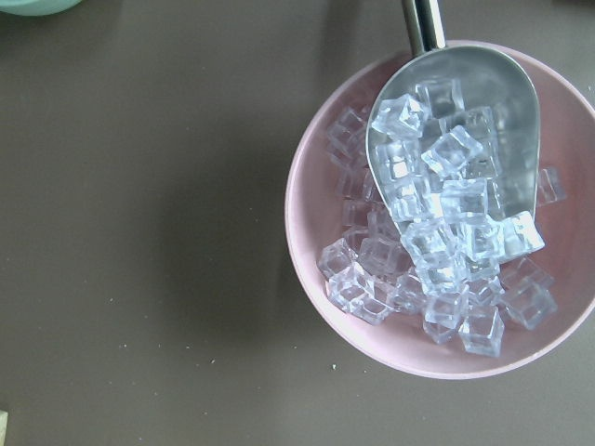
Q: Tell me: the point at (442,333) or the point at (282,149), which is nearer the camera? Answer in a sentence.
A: The point at (442,333) is closer.
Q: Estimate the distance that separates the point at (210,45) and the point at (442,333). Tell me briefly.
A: Just about 11.0 inches.
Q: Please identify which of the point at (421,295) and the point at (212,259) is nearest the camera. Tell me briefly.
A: the point at (421,295)
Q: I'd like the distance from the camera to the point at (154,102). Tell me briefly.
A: Roughly 13.8 inches from the viewpoint.
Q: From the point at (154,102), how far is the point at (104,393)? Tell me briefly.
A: roughly 9.5 inches
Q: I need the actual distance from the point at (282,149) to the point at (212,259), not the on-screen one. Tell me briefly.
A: Roughly 4.2 inches in a straight line.
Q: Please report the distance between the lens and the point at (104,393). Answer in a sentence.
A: It's 13.9 inches away.
